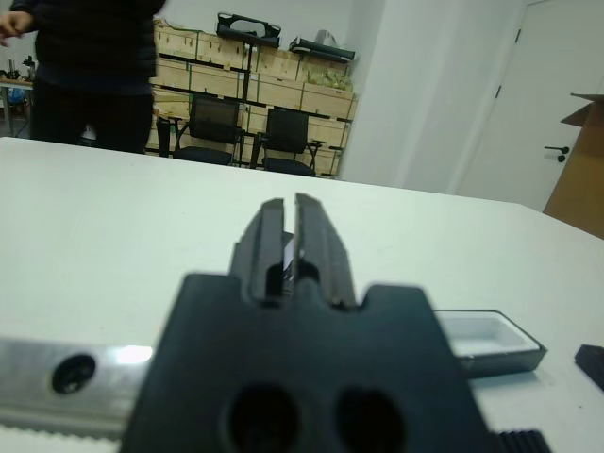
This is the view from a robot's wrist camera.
How far into the scene is point (532, 400), counting from the camera? Roughly is fine. Say it as you would aloud.

Fifteen centimetres

Tell me the distance between point (549, 359) and point (211, 210). Roughly is fine. Say it as you would aloud.

Thirty-one centimetres

Guess how far point (55, 327) is from the lens. Roughly is fine. Say it as you would aloud.

Fourteen centimetres

What is the distance between the camera and point (549, 359)? Roughly is fine. Say it as you would aloud.

Eighteen centimetres

